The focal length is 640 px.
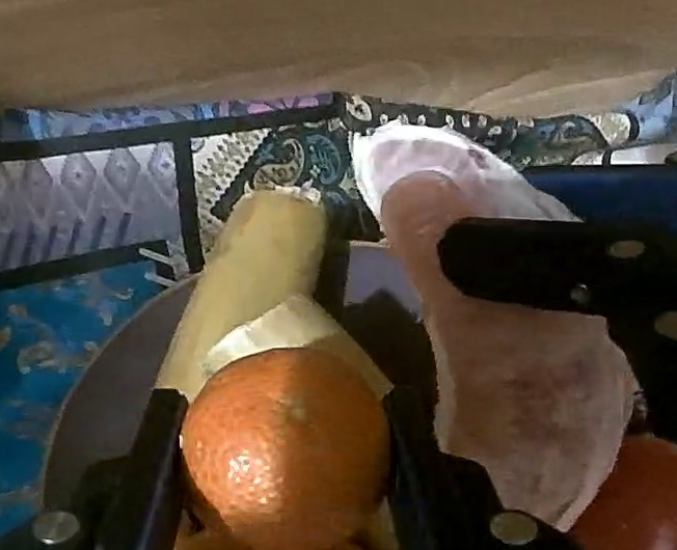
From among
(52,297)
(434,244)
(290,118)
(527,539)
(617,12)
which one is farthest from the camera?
(617,12)

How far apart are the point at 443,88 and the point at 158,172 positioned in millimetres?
145

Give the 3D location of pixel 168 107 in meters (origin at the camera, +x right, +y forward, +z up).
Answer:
(-0.066, 0.239, 0.066)

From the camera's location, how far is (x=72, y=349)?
22.5 centimetres

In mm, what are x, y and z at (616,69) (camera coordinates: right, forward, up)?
(167, 340, 119)

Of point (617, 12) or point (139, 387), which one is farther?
point (617, 12)

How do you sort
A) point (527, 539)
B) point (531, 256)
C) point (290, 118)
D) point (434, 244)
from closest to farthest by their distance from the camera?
point (527, 539)
point (531, 256)
point (434, 244)
point (290, 118)

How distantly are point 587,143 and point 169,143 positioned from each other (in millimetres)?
209

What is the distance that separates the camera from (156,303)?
0.709ft

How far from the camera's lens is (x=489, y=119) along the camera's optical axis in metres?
0.284

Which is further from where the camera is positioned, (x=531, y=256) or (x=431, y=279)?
(x=431, y=279)

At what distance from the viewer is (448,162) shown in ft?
0.483

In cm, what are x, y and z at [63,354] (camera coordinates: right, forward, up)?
(-10.2, 22.2, -3.1)

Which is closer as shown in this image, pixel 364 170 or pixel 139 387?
pixel 364 170

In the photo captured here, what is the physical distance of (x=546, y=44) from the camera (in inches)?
12.08

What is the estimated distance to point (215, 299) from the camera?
0.188m

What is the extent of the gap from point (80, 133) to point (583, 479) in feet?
0.664

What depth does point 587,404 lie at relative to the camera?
0.133 meters

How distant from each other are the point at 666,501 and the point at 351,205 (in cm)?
19.1

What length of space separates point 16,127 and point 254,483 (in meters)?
0.177

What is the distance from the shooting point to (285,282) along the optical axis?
196mm

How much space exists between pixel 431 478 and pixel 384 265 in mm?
154

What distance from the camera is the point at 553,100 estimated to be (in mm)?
332
